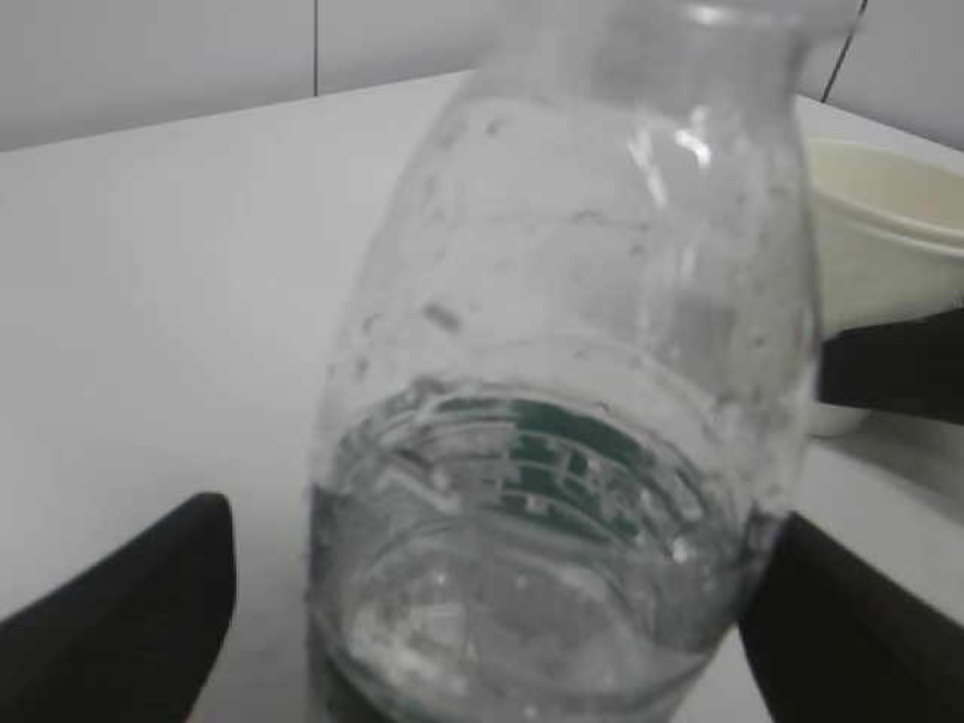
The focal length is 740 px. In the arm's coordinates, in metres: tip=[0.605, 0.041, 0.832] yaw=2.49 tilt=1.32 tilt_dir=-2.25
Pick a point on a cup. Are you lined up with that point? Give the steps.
Cup: at (889, 241)
Where the gripper would land if lowered vertically: below the picture
Offset right in the picture ≈ 0.119 m
Offset up in the picture ≈ 0.120 m
Picture right, in the arm's axes = (cos(yaw), sin(yaw)) = (cos(2.49), sin(2.49)) = (-0.795, 0.606)
Picture up, in the arm's axes = (-sin(yaw), cos(yaw)) = (-0.606, -0.795)
Move = offset right × picture right + offset up × picture up = 0.119 × (-0.795, 0.606) + 0.120 × (-0.606, -0.795) = (-0.167, -0.023) m
Target = tip + move = (0.605, 0.041) + (-0.167, -0.023) = (0.438, 0.018) m
Length of the move = √((-0.167)² + (-0.023)²) = 0.169 m
Lined up (within 0.02 m)? 0.169 ≥ 0.02, so no
